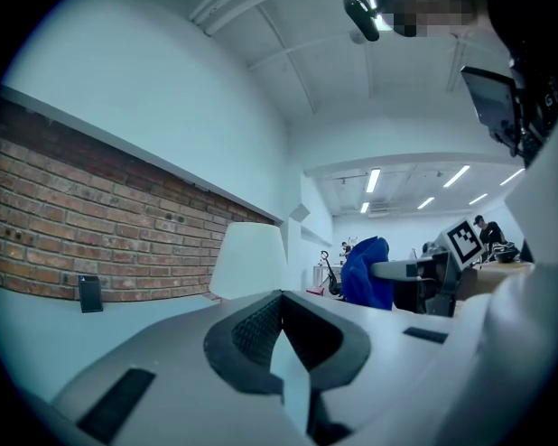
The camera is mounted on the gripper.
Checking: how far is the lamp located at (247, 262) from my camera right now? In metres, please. 0.282 metres
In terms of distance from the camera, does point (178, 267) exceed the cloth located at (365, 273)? yes
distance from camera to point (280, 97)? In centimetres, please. 159.2 centimetres
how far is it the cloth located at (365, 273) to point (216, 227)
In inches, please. 37.6 inches
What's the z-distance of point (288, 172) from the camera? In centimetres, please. 174.7 centimetres
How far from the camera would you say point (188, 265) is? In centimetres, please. 71.5 centimetres
